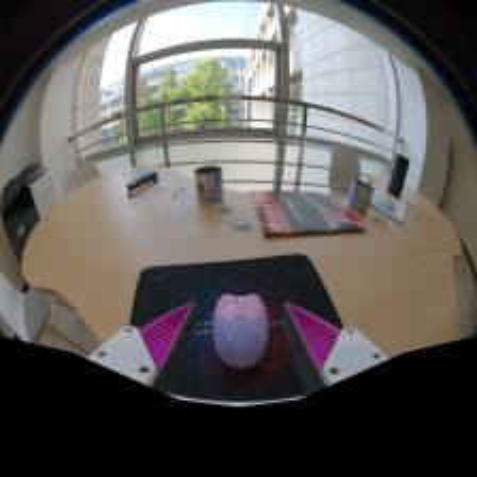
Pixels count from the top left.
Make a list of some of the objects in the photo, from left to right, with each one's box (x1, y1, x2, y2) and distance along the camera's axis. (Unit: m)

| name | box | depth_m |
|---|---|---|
| black mouse pad | [130, 253, 343, 402] | 0.285 |
| printed mug | [194, 166, 224, 204] | 0.448 |
| pink computer mouse | [213, 294, 268, 368] | 0.195 |
| red and gray magazine | [249, 192, 366, 236] | 0.442 |
| white chair | [328, 145, 360, 198] | 1.236 |
| printed mug | [347, 179, 375, 213] | 0.431 |

